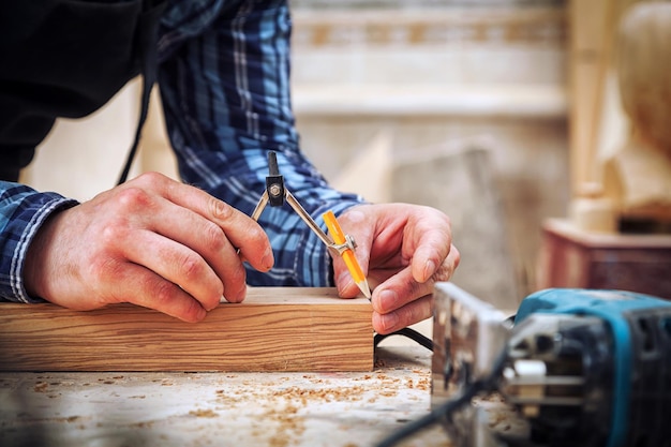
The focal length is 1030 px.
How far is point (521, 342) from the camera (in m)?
0.546
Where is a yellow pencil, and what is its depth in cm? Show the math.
Pixel: (346, 253)
Opposite edges: (326, 212), (369, 298)
Apparent size = √((369 - 326)² + (298 - 212)²) = 96 px
Actual size ≈ 6.7 cm
Depth = focal length × actual size / apparent size = 1030 × 6.7 / 96 = 71.9 cm
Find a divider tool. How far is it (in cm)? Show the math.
Pixel: (329, 219)
Opposite edges: (266, 177), (370, 289)
Apparent size = √((370 - 266)² + (289 - 177)²) = 153 px
Actual size ≈ 10.7 cm
Depth = focal length × actual size / apparent size = 1030 × 10.7 / 153 = 72.0 cm
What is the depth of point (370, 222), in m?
0.777
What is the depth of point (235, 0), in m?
0.994
